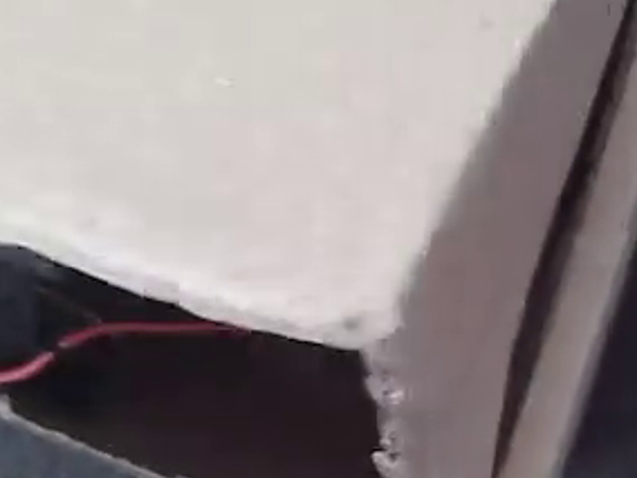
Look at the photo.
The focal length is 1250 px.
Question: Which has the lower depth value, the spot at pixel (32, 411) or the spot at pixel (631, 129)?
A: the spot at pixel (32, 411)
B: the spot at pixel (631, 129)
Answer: B

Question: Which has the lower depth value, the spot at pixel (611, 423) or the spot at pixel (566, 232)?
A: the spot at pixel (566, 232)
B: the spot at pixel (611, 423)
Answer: A

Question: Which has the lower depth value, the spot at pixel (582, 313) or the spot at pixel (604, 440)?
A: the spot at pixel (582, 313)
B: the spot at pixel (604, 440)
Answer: A

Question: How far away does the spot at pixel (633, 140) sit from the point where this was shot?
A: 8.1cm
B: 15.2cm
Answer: B

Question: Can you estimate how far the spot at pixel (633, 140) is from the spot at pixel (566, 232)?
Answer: 1.5cm

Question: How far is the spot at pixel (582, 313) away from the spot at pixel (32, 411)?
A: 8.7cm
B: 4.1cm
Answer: A

